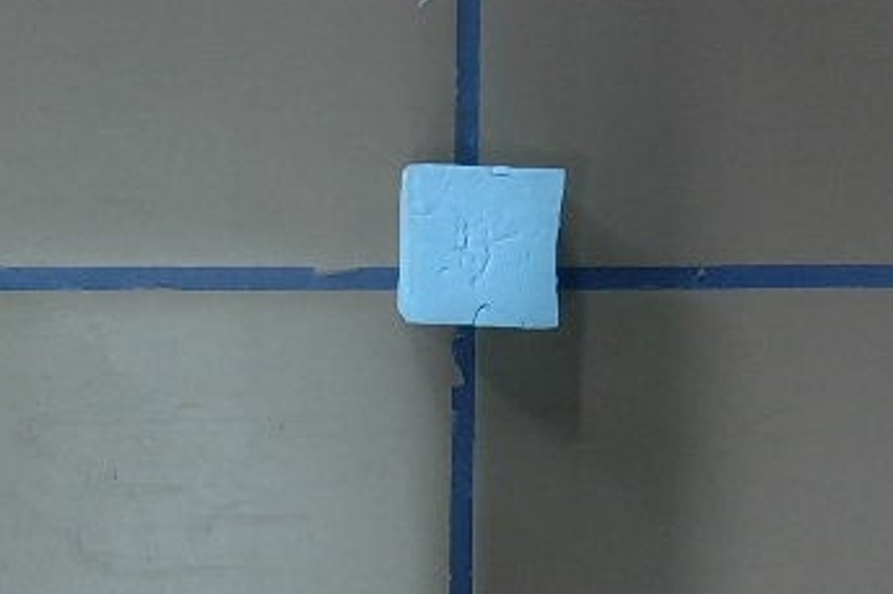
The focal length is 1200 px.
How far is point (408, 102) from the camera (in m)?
0.50
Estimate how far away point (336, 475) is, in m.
0.52
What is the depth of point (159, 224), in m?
0.51
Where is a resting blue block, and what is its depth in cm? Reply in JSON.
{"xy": [478, 226], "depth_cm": 45.0}
